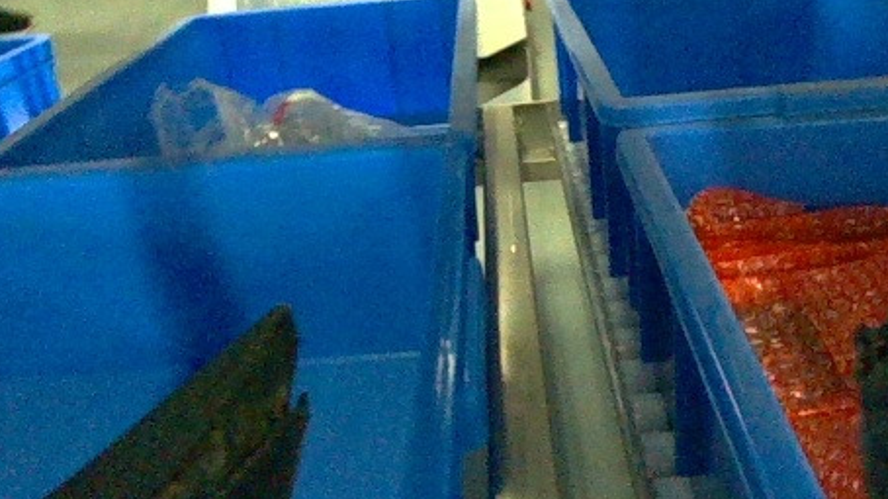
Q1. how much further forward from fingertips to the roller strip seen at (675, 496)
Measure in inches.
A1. Roughly 8.4 inches ahead of the tips.

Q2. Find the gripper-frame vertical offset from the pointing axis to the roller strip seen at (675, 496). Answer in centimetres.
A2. Shift 32.7 centimetres down.

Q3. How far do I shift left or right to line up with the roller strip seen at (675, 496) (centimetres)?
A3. From here, 8.7 centimetres right.

